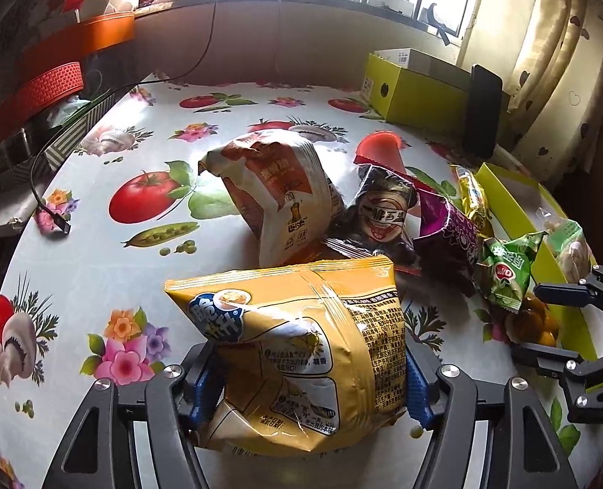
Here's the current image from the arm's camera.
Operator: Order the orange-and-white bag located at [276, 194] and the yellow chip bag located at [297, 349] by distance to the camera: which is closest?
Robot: The yellow chip bag.
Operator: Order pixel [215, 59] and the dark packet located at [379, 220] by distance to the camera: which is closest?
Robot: The dark packet located at [379, 220].
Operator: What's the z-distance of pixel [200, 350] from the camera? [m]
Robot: Approximately 0.087 metres.
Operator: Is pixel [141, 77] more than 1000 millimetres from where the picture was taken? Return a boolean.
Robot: False
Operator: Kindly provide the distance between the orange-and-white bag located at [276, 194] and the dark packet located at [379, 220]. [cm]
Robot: Approximately 7.9 centimetres.
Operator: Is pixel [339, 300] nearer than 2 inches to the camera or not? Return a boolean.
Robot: False
